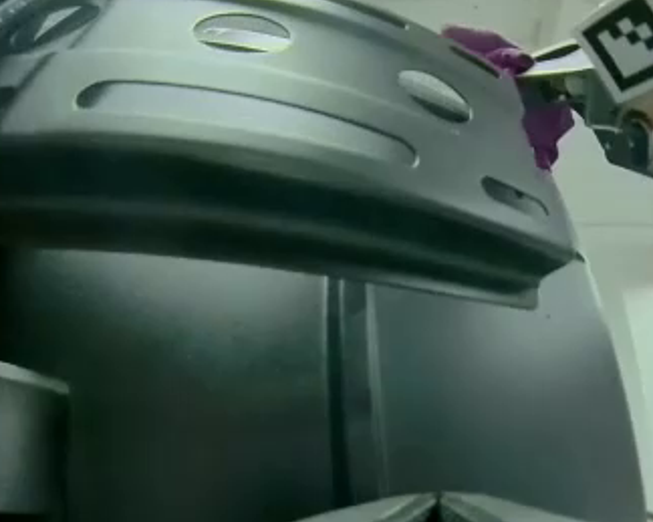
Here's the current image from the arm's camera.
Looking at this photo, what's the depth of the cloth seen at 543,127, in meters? approx. 0.268 meters
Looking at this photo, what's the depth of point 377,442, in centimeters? approx. 11.5 centimeters
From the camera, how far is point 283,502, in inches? approx. 3.8 inches
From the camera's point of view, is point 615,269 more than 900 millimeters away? yes
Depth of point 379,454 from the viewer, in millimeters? approx. 112 millimeters
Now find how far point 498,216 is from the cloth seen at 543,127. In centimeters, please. approx. 29.1 centimeters
